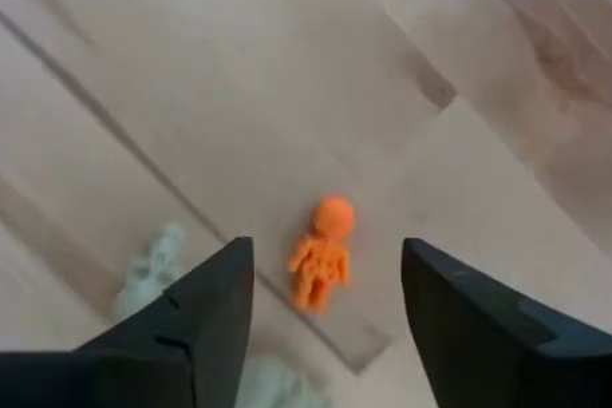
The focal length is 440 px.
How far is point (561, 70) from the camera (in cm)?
13.9
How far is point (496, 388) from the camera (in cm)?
6.7
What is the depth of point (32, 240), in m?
0.132
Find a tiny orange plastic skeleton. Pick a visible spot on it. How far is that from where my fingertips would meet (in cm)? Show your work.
Where the fingertips would meet: pixel (336, 262), depth: about 10.9 cm
Tiny orange plastic skeleton: pixel (320, 252), depth: about 13.0 cm
Ahead = object depth - fingertip depth = 13.0 - 10.9 = 2.1 cm
Right of the fingertips: about -0.3 cm
Down from the fingertips: about 0.1 cm
Distance = sqrt(ahead^2 + right^2 + down^2) = sqrt(2.1^2 + (-0.3)^2 + 0.1^2) = 2.1 cm
